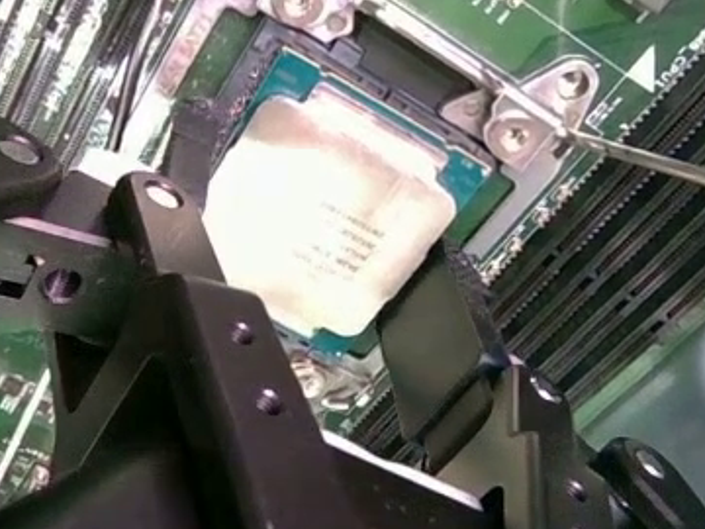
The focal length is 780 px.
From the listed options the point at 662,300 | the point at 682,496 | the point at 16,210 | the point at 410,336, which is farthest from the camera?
the point at 662,300

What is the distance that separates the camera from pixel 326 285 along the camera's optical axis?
146mm

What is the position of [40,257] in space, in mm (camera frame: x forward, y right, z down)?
(98, -41, -1)

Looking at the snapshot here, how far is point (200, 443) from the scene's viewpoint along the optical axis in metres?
0.07

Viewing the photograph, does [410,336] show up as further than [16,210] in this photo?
Yes

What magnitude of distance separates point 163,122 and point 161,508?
93 mm

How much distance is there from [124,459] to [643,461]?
0.08 meters

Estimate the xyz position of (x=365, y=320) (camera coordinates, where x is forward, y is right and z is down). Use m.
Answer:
(0.150, 0.002, 0.011)

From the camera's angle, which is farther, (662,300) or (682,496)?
(662,300)

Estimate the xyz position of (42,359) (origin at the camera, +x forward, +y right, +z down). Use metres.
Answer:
(0.175, -0.073, 0.022)

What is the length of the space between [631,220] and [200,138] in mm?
88

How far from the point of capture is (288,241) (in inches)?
5.58

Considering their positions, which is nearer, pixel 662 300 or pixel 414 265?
pixel 414 265

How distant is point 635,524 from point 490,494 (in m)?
0.03

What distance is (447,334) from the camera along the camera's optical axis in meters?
0.13

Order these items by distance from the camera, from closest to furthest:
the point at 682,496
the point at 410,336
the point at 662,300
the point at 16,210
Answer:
1. the point at 16,210
2. the point at 682,496
3. the point at 410,336
4. the point at 662,300

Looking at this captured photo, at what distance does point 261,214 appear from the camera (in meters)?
0.14

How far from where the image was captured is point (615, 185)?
0.15 m

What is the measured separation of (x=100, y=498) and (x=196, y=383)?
0.01 meters

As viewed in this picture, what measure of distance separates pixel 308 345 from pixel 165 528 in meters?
0.10

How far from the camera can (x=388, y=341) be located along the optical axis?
14.8 cm

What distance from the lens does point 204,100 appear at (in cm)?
14.1

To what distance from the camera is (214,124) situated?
0.13 meters
